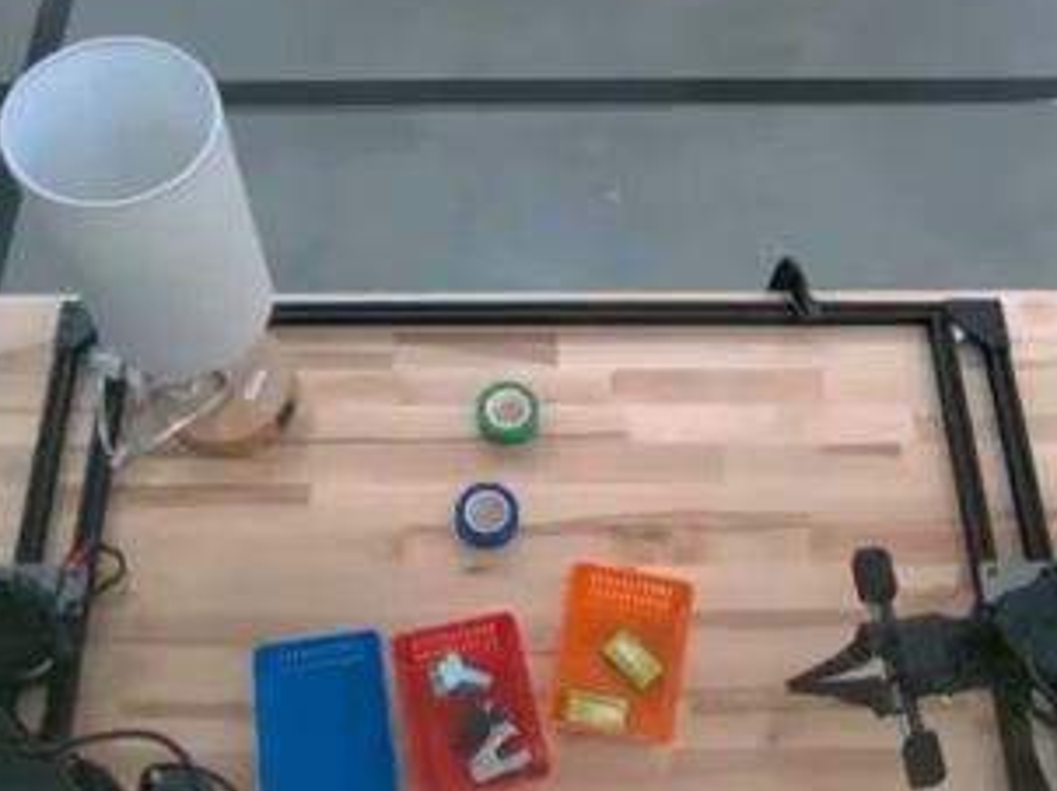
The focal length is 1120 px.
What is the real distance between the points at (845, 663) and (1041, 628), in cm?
15.7
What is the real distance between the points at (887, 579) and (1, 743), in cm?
65.5
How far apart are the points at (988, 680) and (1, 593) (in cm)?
78.5
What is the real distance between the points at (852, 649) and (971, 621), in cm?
9.2
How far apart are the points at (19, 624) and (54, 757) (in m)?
0.203
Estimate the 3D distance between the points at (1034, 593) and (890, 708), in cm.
14.7
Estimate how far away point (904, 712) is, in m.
0.874
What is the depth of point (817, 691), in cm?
89.1
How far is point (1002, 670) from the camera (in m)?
0.852
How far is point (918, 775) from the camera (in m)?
0.832
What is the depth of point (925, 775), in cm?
83.1
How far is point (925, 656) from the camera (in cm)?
81.1
